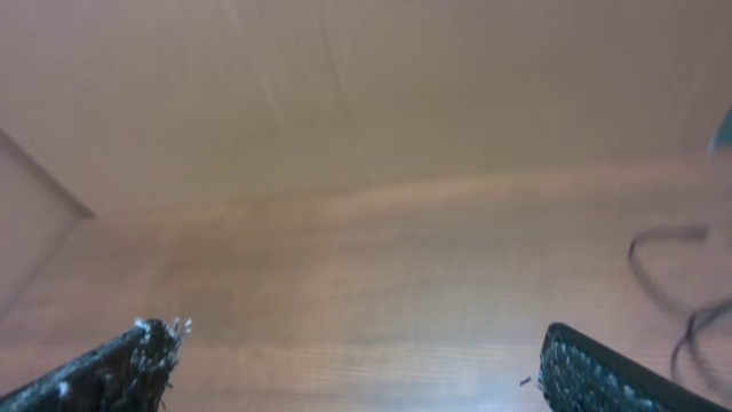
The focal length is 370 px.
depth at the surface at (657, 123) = 67.7 cm
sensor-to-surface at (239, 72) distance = 69.1 cm
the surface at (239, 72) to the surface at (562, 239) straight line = 66.0 cm
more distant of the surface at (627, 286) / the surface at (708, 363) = the surface at (627, 286)
